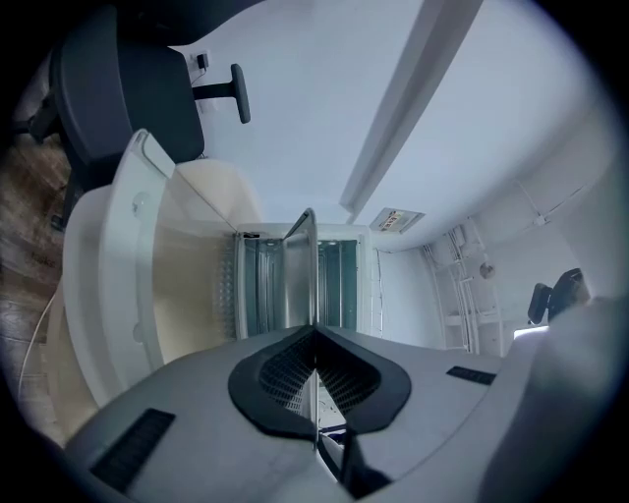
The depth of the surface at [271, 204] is 1.393 m.
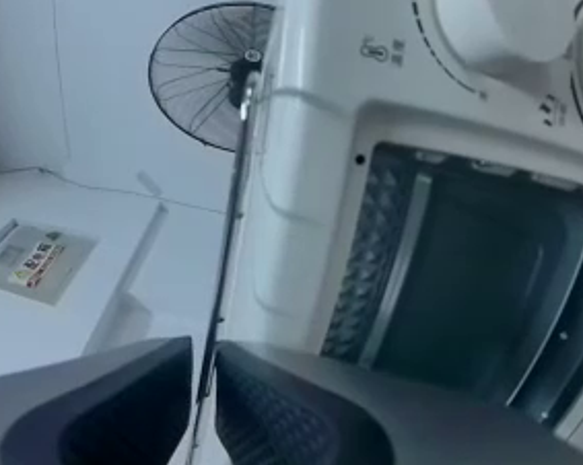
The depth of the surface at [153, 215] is 1.588 m.
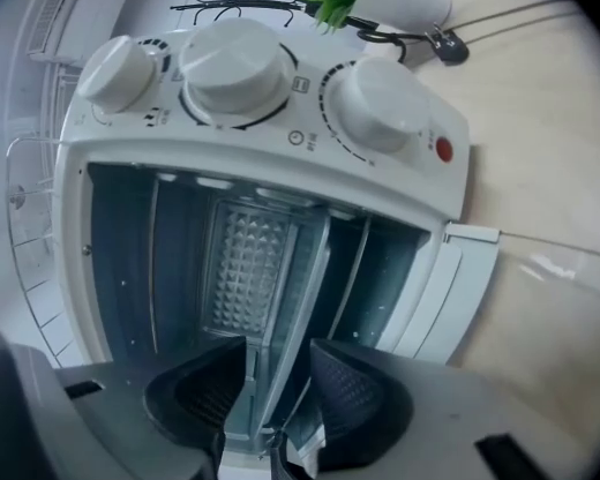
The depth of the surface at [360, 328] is 0.145 m.
